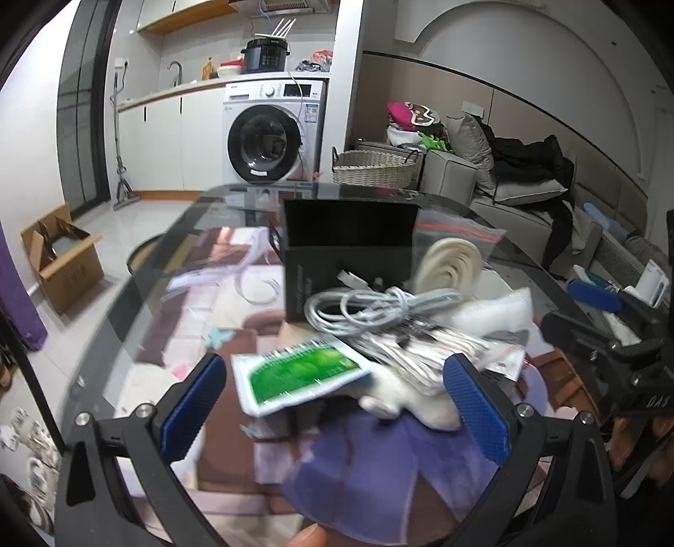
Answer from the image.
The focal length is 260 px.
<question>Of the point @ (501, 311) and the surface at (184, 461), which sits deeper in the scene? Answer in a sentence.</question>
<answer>I think the point @ (501, 311).</answer>
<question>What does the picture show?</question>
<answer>A gripper's view of a cluttered glass table in a home, with a washing machine and a sofa in the background.</answer>
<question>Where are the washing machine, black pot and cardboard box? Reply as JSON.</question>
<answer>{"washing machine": "under the kitchen counter", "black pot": "on the counter above the washing machine", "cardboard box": "on the floor to the left of the table"}</answer>
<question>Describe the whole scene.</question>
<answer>A glass-topped table holds a black box, bundled white cables, a green and white packet and other small items, with blue-padded gripper jaws in the foreground. Behind it are a kitchen area with a front-loading washing machine under a counter and a grey sofa piled with clothes and cushions. An open cardboard box sits on the tiled floor to the left.</answer>
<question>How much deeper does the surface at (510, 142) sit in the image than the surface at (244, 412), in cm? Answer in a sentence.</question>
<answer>My estimate is 100.5 centimetres.</answer>
